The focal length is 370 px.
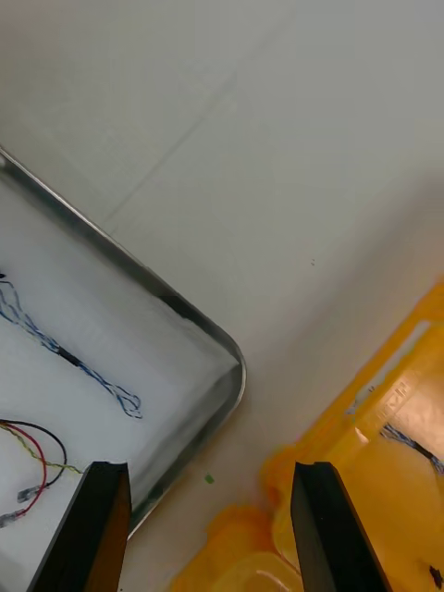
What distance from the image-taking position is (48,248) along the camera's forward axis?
0.868ft

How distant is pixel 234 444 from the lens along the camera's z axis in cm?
29.0

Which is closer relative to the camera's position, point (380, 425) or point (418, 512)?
point (380, 425)

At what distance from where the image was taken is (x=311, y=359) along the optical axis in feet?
0.960

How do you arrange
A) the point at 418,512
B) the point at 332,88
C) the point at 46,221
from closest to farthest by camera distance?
the point at 46,221, the point at 332,88, the point at 418,512

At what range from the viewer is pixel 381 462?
300mm

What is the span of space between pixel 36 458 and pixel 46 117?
9.85 inches

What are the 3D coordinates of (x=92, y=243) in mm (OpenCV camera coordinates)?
(-89, -38, 268)

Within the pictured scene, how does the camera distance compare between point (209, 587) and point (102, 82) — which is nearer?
point (209, 587)

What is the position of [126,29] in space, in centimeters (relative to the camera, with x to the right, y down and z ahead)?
(-6.5, -19.7, 26.6)

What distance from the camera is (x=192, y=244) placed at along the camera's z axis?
279 mm

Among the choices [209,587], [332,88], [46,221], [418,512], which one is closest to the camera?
[209,587]

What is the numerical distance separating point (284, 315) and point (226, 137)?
14.5cm

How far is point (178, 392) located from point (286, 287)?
0.382 feet

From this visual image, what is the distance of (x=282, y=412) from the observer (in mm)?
292

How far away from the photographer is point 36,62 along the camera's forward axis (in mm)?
261

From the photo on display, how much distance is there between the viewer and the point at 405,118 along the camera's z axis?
29.3 cm

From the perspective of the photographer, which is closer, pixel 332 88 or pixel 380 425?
pixel 380 425

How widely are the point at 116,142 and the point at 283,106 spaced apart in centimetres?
13.1

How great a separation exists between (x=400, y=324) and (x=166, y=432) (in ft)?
0.677

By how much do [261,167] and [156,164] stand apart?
0.080m

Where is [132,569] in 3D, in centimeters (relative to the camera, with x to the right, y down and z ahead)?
(-6.4, 21.6, 28.5)

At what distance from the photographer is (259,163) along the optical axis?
0.923 ft
